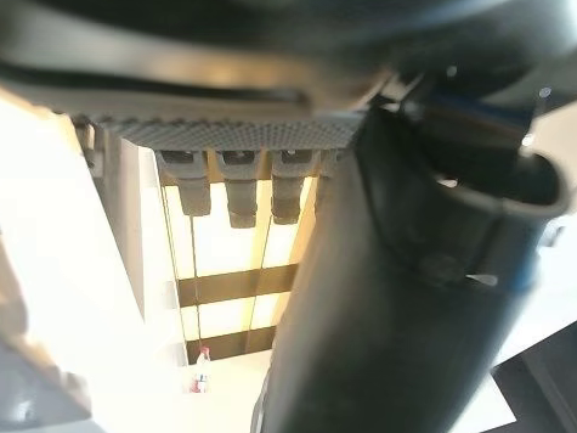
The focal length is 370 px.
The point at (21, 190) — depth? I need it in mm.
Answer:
88
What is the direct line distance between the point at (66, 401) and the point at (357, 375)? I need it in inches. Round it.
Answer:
4
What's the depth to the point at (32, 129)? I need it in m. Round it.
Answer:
0.10
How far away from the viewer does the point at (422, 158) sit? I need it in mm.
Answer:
53
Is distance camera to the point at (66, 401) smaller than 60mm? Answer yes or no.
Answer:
No
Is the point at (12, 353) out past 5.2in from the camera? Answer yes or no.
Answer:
No
